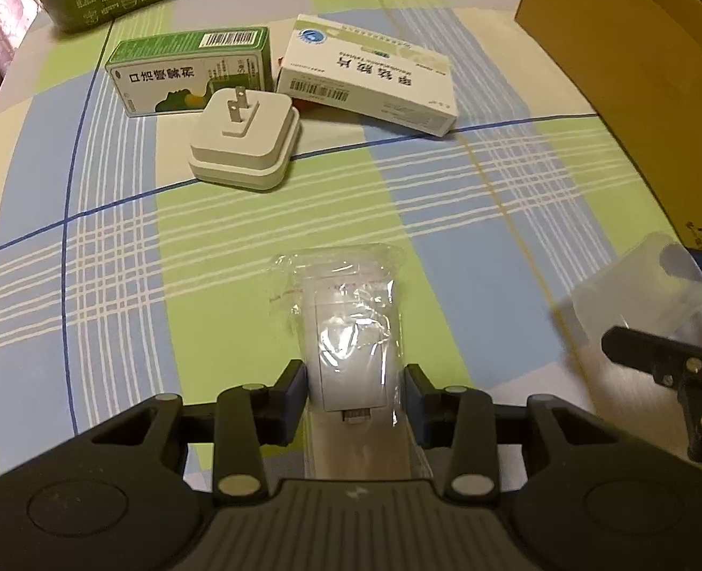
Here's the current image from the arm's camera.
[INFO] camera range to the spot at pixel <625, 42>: 0.227 m.
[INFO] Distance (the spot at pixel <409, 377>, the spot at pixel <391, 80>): 0.196 m.
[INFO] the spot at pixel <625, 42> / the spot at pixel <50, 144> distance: 0.488 m.
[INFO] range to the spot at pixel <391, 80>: 0.236 m.
